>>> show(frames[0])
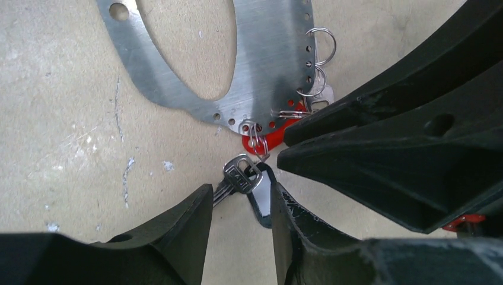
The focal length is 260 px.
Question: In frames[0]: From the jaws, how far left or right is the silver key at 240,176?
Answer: Left: 0.2 centimetres.

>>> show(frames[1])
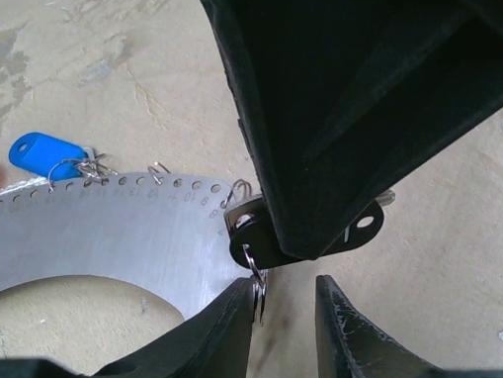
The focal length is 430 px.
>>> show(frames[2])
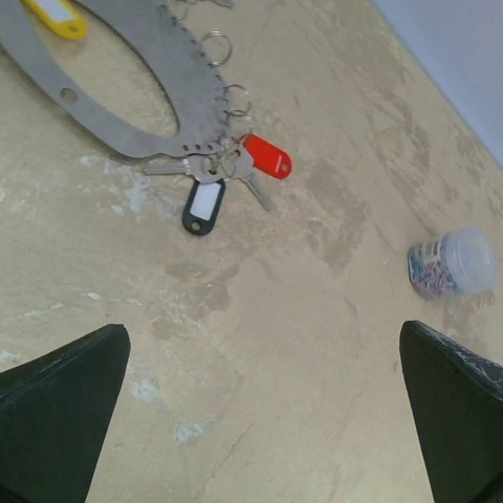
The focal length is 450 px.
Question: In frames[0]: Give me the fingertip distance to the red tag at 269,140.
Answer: About 3.8 centimetres.

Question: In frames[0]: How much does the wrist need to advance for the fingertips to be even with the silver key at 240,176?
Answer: About 1.5 centimetres.

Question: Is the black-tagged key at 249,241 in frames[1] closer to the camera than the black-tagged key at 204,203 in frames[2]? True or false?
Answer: True.

